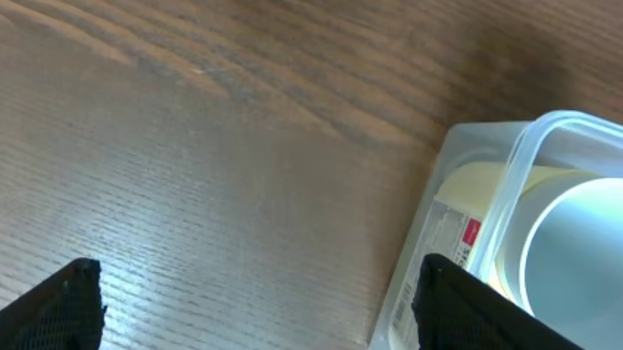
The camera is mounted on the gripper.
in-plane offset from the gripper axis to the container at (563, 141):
right: 0.15m, down: 0.04m
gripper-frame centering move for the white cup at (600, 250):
right: 0.17m, down: 0.09m
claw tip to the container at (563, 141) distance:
0.19m
